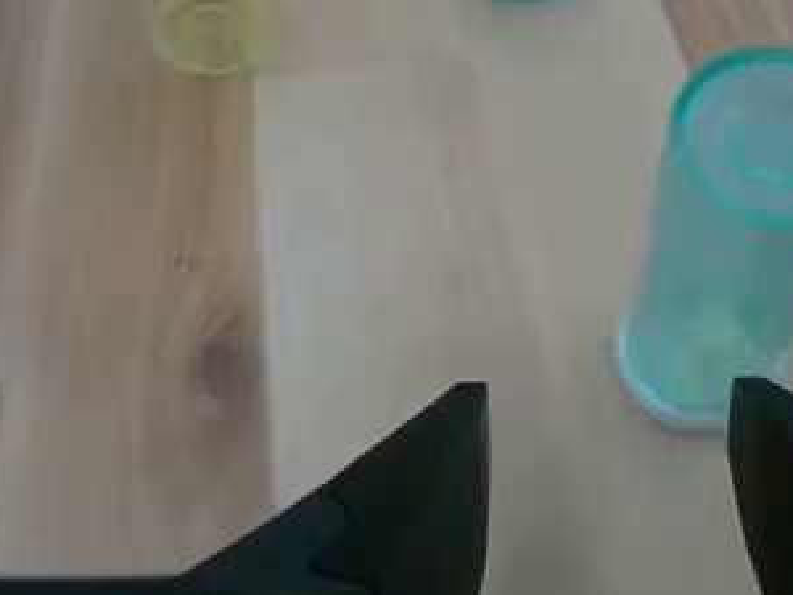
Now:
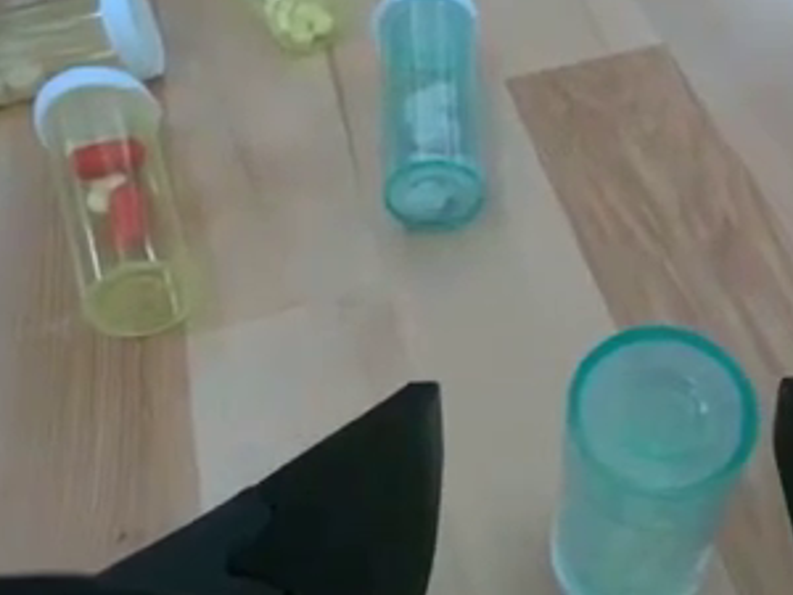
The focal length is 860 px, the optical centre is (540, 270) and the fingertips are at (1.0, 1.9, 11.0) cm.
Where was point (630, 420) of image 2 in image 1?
[746, 142]
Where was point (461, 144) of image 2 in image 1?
out of view
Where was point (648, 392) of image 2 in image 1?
[767, 114]
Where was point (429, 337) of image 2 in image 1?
[508, 105]
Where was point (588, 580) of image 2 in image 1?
[656, 359]
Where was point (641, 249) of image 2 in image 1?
[737, 34]
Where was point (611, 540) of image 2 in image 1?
[707, 288]
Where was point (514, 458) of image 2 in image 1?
[588, 234]
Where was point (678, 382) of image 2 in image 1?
out of view
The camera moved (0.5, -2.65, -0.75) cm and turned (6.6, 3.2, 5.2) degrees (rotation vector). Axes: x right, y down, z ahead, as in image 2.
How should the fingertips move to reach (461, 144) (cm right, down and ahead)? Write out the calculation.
In image 1: out of view, so can't triangulate
Estimated depth ≈ 19.4 cm
Right of the camera = (x - centre x) × depth / focal length = (461 - 540) × 19.4 / 860 = -1.8 cm
Down from the camera = (y - centre y) × depth / focal length = (144 - 270) × 19.4 / 860 = -2.8 cm
From the fingertips = (right, down, depth) - fingertips = (-1.8, -2.8, 19.4) - (1.0, 1.9, 11.0) = (-2.8, -4.7, 8.4) cm
Would closing now pinch that exact spot? no
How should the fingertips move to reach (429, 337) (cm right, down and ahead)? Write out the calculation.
In image 1: (508, 105)
Lens distortion: small
Corrected for the turn = (508, 105) rotated by (-6.6, -3.2, -5.2) degrees = (450, 211)
Shift in y = 211 - 337 = -126 px
Pixels from centre = 211 - 270 = -59 px
Depth = (focal length × move down - pixels from centre × move ahead) / shift = (860 × (-2.65) - (-59) × (-0.75)) / (-126) = (-2279 - 44.25) / (-126) = -2323.25 / (-126) = 18.4 cm
Right of the camera = (x - centre x) × depth / focal length = (429 - 540) × 18.4 / 860 = -2.4 cm
Down from the camera = (y - centre y) × depth / focal length = (337 - 270) × 18.4 / 860 = 1.4 cm
From the fingertips = (right, down, depth) - fingertips = (-2.4, 1.4, 18.4) - (1.0, 1.9, 11.0) = (-3.4, -0.5, 7.4) cm
Would closing now pinch that exact spot? no
